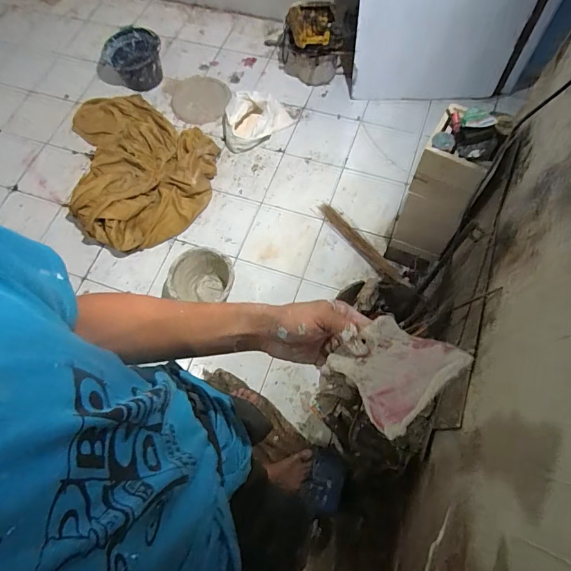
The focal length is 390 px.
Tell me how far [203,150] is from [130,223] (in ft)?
1.59

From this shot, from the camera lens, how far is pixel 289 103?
206.6 centimetres

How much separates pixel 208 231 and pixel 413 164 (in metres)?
1.00

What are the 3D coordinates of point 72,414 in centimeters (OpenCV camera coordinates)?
(-14.3, 8.6, 25.9)

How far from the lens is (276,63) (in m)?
2.10

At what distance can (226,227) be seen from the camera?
175.7 cm

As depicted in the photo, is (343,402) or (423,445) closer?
(423,445)

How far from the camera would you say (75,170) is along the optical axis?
6.506 ft

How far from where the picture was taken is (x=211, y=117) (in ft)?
6.58

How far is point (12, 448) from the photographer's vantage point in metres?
0.21

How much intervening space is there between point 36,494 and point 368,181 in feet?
5.68

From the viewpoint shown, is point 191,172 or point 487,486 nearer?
point 487,486

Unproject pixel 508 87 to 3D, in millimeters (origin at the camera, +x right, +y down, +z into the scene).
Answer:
(1067, -947, 1852)

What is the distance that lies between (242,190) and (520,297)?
51.44 inches

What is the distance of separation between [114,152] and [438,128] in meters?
1.53

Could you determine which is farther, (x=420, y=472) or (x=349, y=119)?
(x=349, y=119)

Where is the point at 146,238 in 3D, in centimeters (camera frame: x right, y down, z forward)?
(-60.8, -20.5, 169.8)

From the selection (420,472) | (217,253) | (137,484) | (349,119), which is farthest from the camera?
(349,119)

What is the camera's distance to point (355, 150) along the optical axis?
1843 millimetres

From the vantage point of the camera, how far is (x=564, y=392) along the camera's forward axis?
53.9 cm

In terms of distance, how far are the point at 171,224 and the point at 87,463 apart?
1561mm

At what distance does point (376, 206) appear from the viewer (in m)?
1.70

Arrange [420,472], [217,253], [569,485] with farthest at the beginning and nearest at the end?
[217,253] → [420,472] → [569,485]
